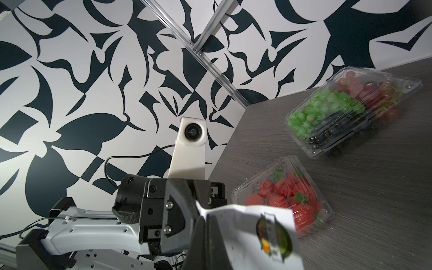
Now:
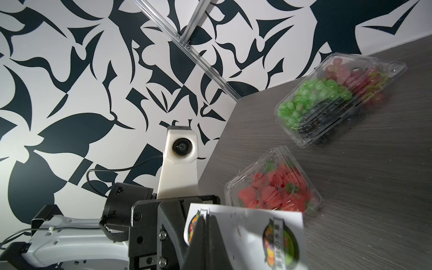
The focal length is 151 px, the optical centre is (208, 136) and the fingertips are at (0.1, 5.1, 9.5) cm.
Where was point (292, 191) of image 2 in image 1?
[301, 201]
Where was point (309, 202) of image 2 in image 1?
[318, 213]
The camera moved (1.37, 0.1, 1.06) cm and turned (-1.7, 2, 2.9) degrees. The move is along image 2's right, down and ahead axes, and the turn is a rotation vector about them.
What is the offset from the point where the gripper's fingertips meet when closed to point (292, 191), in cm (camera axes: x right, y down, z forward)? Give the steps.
Match in image 1: (301, 201)
Lens distortion: small
With the camera's turn undone = (301, 201) rotated by (1.7, -2, -2.9) degrees = (296, 190)
Parallax in x = 296 - 292 = 4 px, too small to triangulate
Depth: about 29.4 cm
Right of the camera: about 16.4 cm
Down from the camera: about 9.9 cm
From the fingertips = (right, down, depth) - fingertips = (16.4, 9.9, 29.4) - (0.1, 5.1, 9.5) = (16.3, 4.8, 19.9) cm
If I closed now, would that point be between the fingertips? no
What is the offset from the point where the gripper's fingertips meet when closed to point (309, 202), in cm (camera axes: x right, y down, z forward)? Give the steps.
Match in image 1: (318, 213)
Lens distortion: small
With the camera's turn undone = (318, 213) rotated by (1.7, -2, -2.9) degrees = (312, 200)
Parallax in x = 312 - 309 = 3 px, too small to triangulate
Depth: about 27.2 cm
Right of the camera: about 18.2 cm
Down from the camera: about 11.0 cm
From the fingertips = (right, down, depth) - fingertips = (18.2, 11.0, 27.2) - (0.1, 5.1, 9.5) = (18.1, 5.9, 17.7) cm
If I closed now, would that point be between the fingertips? no
